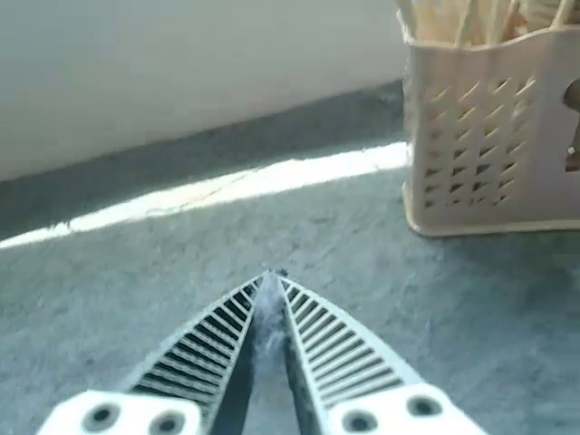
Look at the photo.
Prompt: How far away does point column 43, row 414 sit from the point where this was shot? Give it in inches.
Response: 10.8 inches

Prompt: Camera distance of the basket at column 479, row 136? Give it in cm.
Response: 25.0 centimeters

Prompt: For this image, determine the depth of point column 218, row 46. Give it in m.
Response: 0.449 meters

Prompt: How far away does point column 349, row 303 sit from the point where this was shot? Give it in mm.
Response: 292 millimeters

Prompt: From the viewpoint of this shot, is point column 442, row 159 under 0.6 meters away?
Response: yes

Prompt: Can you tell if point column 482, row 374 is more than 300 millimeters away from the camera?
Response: no

